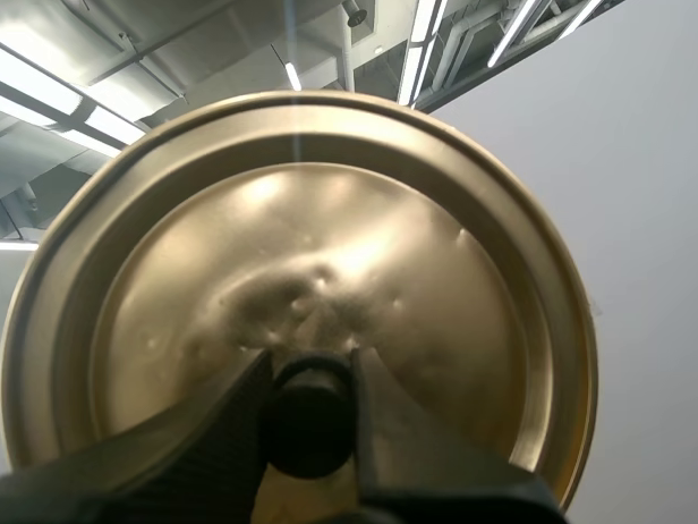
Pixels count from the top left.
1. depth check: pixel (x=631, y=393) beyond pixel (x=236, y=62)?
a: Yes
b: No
b
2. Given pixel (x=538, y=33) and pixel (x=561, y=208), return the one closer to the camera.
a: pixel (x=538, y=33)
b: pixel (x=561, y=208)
b
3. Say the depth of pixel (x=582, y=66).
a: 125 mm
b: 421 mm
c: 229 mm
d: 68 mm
b
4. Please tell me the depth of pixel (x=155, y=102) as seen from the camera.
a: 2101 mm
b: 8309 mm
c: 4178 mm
a
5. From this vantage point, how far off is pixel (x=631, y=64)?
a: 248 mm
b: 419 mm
b
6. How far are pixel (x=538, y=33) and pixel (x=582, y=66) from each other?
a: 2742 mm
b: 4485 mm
a
